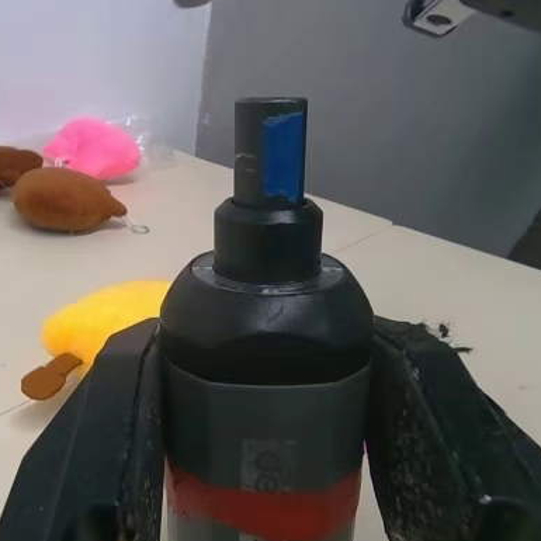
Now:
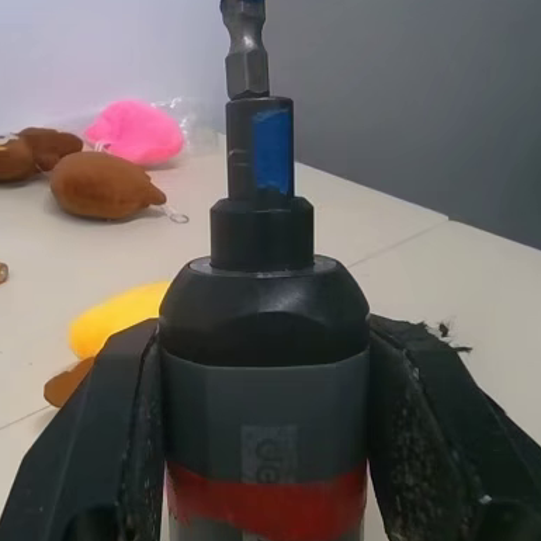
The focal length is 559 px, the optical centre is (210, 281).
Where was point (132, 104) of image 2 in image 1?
[90, 122]
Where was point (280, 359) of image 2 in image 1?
moved
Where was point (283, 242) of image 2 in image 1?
moved
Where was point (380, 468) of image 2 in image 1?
on the gripper
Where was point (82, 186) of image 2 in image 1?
[45, 199]
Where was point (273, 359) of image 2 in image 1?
moved
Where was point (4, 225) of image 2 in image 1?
out of view
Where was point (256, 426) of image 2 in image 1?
moved
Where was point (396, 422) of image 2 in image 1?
on the gripper
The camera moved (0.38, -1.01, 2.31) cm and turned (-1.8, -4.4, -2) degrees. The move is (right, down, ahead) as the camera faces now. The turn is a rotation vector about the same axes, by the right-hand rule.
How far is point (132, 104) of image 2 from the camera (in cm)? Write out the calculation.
Same point in image 1: (90, 122)
Lens distortion: small
Without the rotation = (90, 122) rotated by (1.8, 4.4, 2) degrees = (139, 102)
Shift in x = 139 − 132 = 7 px, too small to triangulate
Depth ≈ 62.0 cm
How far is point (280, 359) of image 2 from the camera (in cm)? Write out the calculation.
Same point in image 1: it moved, so can't triangulate
Depth ≈ 7.8 cm
